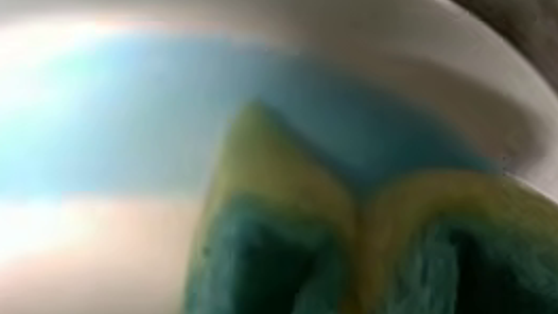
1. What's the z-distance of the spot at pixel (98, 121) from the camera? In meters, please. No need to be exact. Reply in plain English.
The spot at pixel (98, 121) is at a depth of 0.10 m.
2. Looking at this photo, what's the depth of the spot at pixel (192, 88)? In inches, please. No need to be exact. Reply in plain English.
The range from the camera to the spot at pixel (192, 88) is 4 in.
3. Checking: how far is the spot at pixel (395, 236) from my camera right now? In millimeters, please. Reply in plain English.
The depth of the spot at pixel (395, 236) is 93 mm.
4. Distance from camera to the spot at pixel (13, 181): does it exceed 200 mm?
No
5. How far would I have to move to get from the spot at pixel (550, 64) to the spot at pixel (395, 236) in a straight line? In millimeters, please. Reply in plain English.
The distance from the spot at pixel (550, 64) to the spot at pixel (395, 236) is 71 mm.
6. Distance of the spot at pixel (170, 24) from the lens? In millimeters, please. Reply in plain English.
The depth of the spot at pixel (170, 24) is 99 mm.
